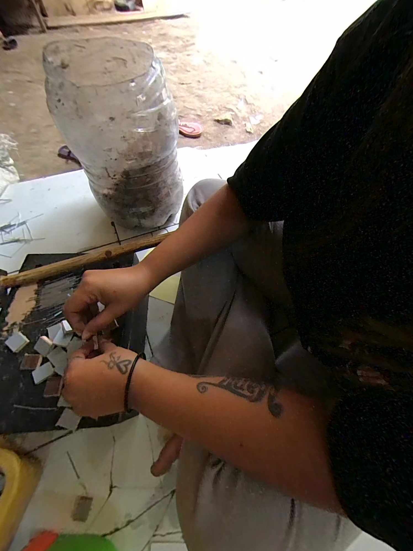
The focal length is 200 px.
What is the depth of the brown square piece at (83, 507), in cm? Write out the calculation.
Edge pixels: (85, 495), (78, 521)
Real size ≈ 4.2 cm
Size in pixels = √((85 − 78)² + (521 − 495)²) = 27 px
Depth = focal length × real size / size in pixels = 200 × 4.2 / 27 = 31.1 cm
